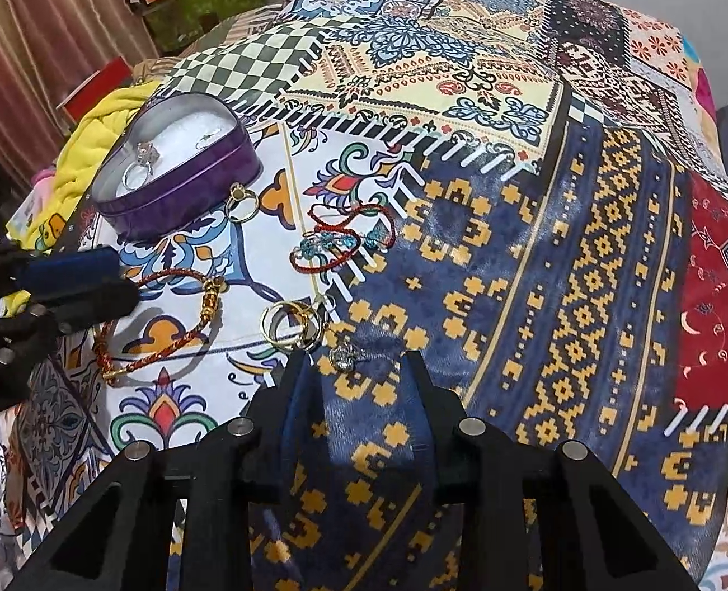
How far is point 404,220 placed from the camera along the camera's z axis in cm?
15.8

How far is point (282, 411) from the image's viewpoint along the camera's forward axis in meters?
0.086

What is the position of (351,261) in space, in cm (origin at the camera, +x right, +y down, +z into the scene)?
(-0.5, -1.5, 15.0)

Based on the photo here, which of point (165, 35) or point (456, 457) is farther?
point (165, 35)

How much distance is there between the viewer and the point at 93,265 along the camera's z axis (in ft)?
0.428

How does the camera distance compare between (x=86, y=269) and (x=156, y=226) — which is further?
(x=156, y=226)

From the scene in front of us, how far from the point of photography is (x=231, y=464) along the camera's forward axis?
0.210 feet

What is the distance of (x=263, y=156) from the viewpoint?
0.611ft

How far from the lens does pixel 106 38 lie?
0.943 m

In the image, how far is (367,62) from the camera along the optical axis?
0.193m

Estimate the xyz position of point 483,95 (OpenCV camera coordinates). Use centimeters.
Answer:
(7.0, -11.4, 16.6)

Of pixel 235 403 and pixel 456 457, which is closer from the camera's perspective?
pixel 456 457

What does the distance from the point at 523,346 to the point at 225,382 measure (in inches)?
4.71

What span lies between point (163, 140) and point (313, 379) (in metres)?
0.179

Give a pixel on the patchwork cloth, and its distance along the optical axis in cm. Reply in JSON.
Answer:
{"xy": [558, 254], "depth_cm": 13.8}

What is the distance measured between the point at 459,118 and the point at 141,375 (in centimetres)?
19.4

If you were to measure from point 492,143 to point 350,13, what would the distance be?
42.7 centimetres

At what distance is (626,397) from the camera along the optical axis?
0.107 meters
